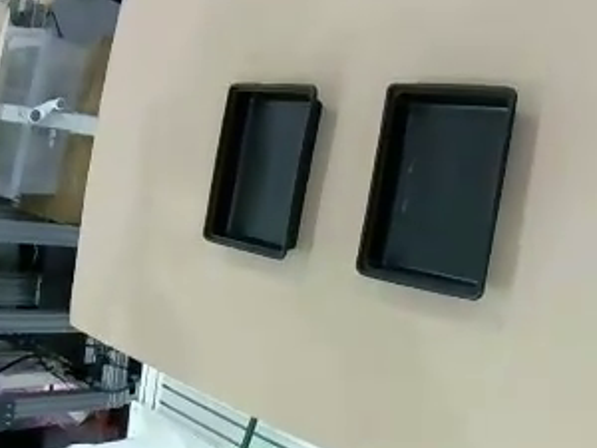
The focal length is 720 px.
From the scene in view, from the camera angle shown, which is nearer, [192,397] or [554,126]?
[554,126]

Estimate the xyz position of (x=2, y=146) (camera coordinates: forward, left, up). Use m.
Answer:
(2.093, 0.920, 0.255)

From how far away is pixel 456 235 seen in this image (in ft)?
2.13

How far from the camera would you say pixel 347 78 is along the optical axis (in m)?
0.76

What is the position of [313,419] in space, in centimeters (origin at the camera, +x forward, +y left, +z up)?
(74.9, -1.5, -21.0)

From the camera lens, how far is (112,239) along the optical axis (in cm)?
103.8

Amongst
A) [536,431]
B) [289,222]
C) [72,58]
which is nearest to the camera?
[536,431]

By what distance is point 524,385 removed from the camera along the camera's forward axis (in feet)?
1.93

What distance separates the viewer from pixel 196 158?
921 millimetres

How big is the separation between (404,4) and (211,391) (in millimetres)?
507

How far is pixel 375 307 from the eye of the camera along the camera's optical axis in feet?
2.33

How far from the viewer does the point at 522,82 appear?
61.9cm

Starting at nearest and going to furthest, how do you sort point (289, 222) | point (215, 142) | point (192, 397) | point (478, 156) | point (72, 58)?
point (478, 156) < point (289, 222) < point (215, 142) < point (192, 397) < point (72, 58)

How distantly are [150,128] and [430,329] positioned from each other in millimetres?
532

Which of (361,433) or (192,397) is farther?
(192,397)

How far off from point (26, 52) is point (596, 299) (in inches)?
78.30

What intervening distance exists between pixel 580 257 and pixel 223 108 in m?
0.50

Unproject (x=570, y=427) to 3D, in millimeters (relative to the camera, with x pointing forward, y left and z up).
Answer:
(555, -229, -169)

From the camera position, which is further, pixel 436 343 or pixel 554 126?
pixel 436 343

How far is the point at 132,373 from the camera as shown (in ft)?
7.75

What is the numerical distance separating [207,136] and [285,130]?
0.14m

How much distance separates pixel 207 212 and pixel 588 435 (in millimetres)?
502

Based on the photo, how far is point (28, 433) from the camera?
266.7 cm
